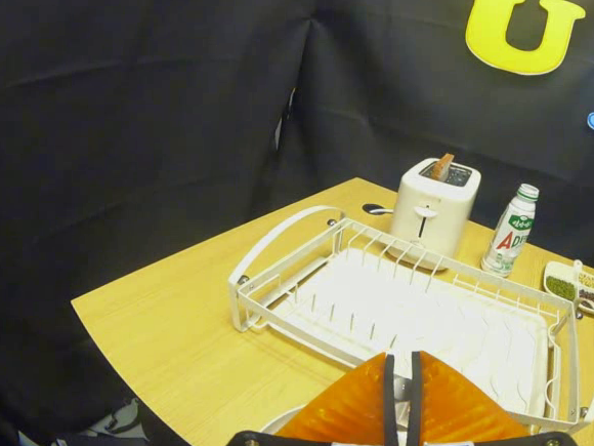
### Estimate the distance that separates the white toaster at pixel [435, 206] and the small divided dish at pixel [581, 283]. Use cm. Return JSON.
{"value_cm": 38.5}

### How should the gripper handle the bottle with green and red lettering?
Grip it gently around the middle of its body and keep it upright so it doesn't tip or get crushed.

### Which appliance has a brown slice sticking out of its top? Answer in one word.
Toaster

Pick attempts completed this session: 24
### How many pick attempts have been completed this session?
24 pick attempts

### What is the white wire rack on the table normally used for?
It is normally used to hold washed dishes while they drain and dry.

